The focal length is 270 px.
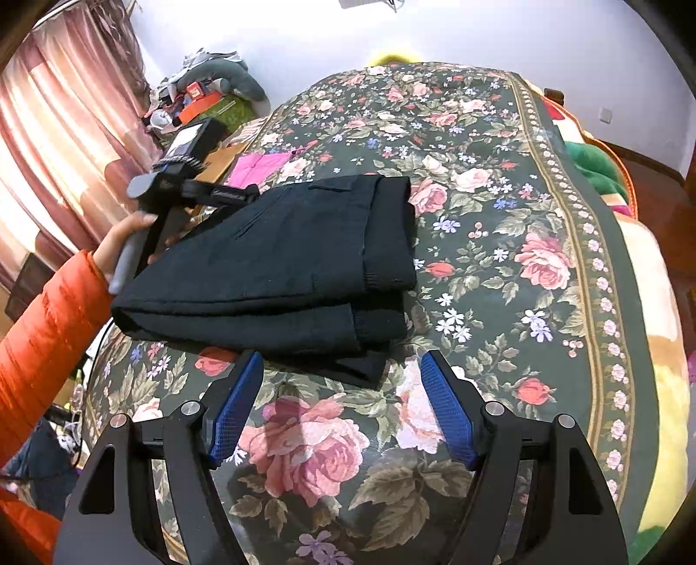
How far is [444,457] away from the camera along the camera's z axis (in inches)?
4.07

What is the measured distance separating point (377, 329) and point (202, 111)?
1.704 m

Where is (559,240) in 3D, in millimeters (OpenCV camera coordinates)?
(183, -41, 166)

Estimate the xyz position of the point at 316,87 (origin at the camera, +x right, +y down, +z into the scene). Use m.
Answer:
(-0.073, -0.618, 0.651)

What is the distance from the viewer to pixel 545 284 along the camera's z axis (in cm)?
15.7

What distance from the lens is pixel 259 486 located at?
101mm

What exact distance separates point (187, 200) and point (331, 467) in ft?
0.900

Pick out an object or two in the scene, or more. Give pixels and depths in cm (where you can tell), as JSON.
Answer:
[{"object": "flowered bedspread", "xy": [500, 195], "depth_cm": 23.8}, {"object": "folded black pants", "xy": [278, 260]}, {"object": "orange sleeve", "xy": [44, 321]}]

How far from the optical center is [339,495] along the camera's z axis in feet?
0.321

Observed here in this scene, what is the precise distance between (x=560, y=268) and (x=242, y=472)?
0.817 feet

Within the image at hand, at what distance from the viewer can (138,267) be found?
0.226 meters

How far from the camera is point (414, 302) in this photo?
0.192m

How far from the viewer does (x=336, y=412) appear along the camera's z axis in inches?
5.01

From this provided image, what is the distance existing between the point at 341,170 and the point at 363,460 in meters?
0.337

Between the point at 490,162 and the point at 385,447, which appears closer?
the point at 385,447

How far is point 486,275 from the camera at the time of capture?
18.8 centimetres

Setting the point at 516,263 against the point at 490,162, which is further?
the point at 490,162

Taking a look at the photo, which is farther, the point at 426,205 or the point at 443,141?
the point at 443,141
